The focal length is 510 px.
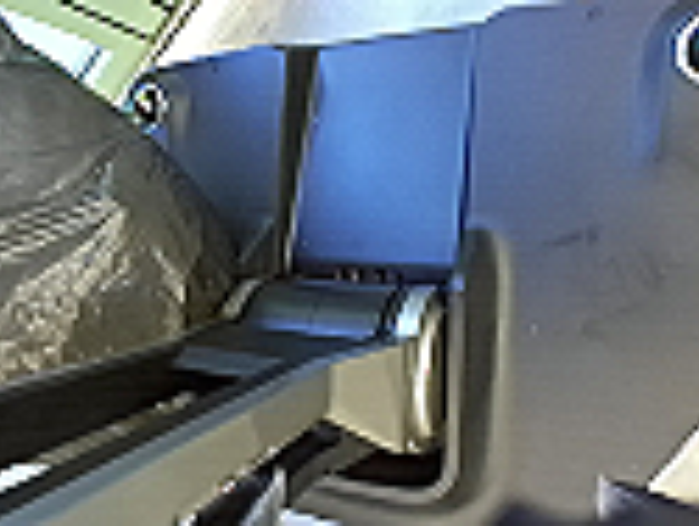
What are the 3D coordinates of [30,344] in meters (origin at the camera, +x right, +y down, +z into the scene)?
(-0.187, 0.048, 0.307)

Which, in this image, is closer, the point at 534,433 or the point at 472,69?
the point at 534,433

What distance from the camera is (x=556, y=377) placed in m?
0.36

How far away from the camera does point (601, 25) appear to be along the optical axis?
0.39 meters

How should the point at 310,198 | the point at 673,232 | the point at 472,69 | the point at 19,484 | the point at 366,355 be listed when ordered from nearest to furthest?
the point at 19,484 < the point at 366,355 < the point at 673,232 < the point at 472,69 < the point at 310,198

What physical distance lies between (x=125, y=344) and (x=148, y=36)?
937mm

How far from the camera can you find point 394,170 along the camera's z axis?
49.2 cm

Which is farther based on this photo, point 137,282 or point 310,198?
point 310,198

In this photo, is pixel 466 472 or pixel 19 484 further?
pixel 466 472

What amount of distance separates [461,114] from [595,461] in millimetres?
309

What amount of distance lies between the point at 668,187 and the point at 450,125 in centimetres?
19.2

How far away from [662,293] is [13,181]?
1.411ft

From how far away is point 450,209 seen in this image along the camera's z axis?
0.46 m

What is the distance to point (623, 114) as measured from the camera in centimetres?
37.4

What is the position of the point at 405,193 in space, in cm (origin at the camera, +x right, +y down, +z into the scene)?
(5.4, -6.7, 48.3)

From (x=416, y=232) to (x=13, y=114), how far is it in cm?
31.5

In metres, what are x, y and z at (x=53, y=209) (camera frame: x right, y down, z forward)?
(-0.182, -0.033, 0.321)

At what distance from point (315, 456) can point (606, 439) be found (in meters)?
0.21

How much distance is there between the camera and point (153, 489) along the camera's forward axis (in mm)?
175

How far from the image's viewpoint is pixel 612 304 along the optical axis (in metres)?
0.36

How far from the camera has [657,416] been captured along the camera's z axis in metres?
0.34

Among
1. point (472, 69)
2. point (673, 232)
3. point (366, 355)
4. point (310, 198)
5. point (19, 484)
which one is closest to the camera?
point (19, 484)

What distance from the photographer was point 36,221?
31.6 cm
